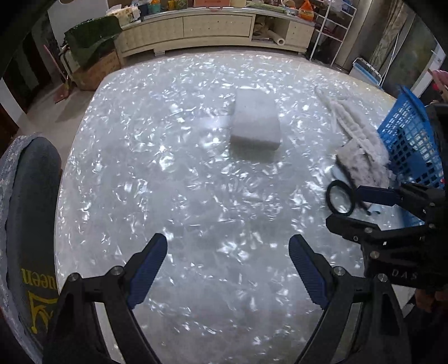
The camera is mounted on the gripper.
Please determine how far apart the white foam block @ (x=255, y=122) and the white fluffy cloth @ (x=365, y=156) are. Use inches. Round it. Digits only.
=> 7
